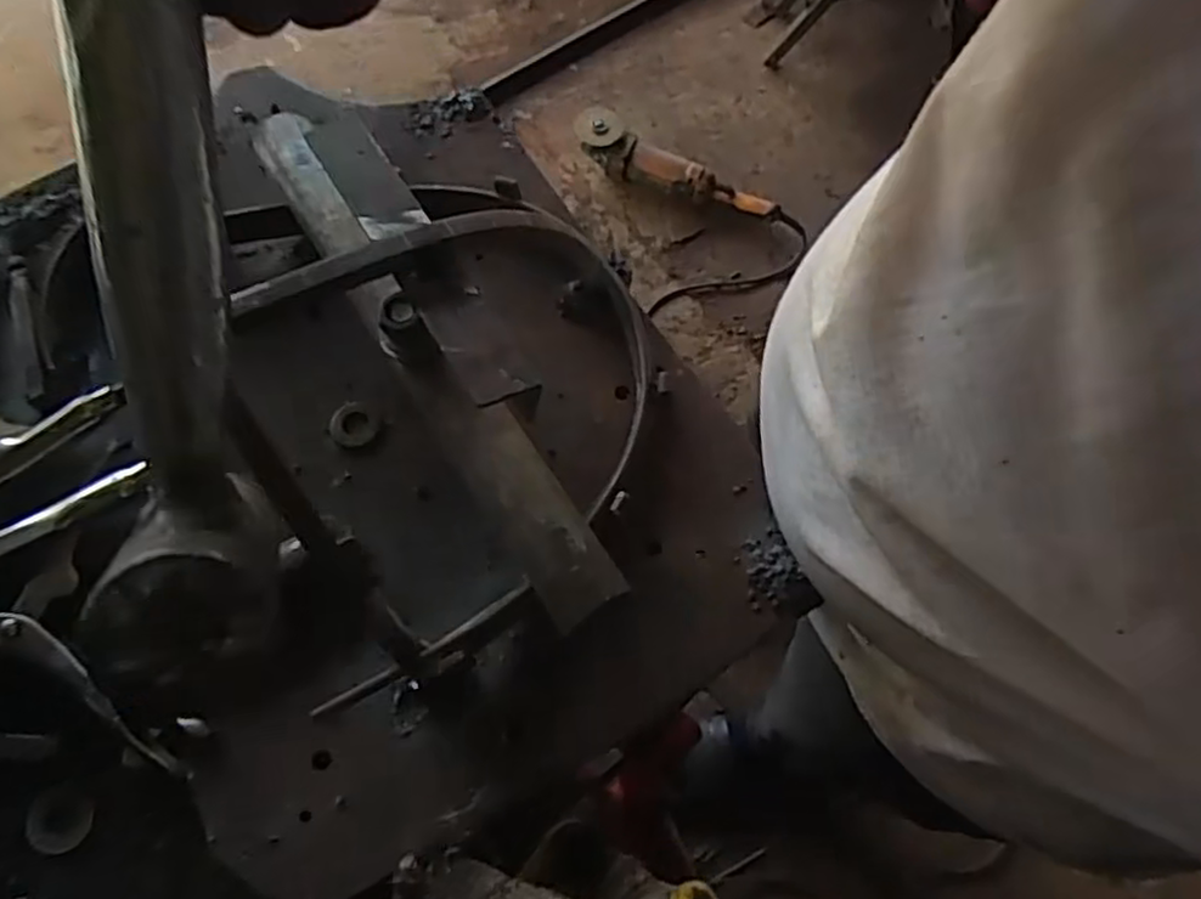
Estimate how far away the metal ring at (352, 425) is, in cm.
39.3
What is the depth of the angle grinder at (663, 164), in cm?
144.1
